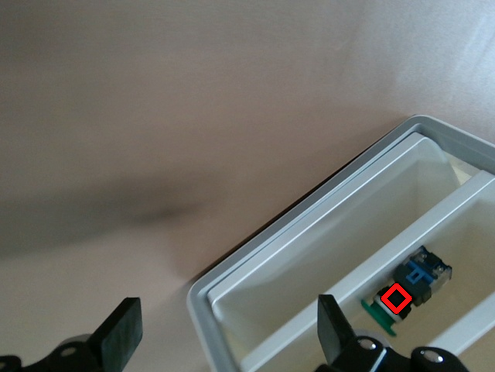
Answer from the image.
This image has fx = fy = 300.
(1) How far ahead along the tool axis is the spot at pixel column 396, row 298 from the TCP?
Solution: 0.094 metres
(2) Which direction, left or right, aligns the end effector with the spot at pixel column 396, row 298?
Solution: right
